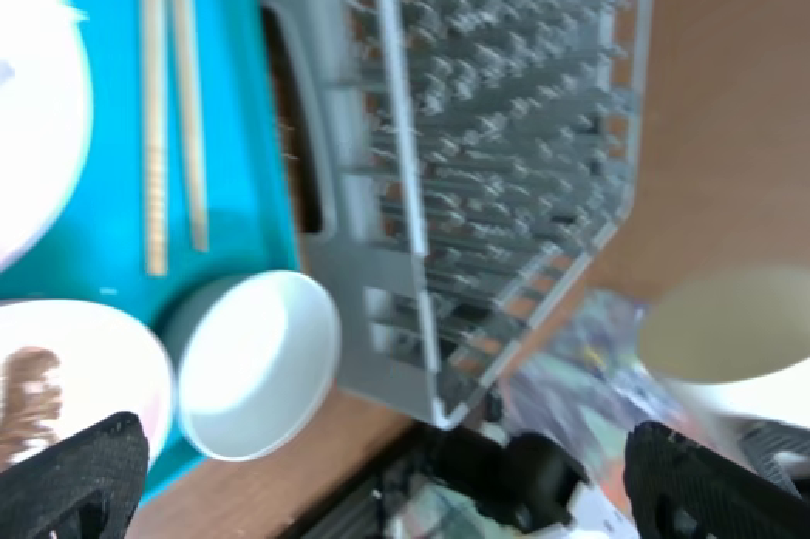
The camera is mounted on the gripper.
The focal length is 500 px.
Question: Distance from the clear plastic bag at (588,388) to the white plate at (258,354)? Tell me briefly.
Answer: Close to 83.9 centimetres.

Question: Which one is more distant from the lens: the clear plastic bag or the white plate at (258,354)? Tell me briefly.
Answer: The clear plastic bag sits farther back.

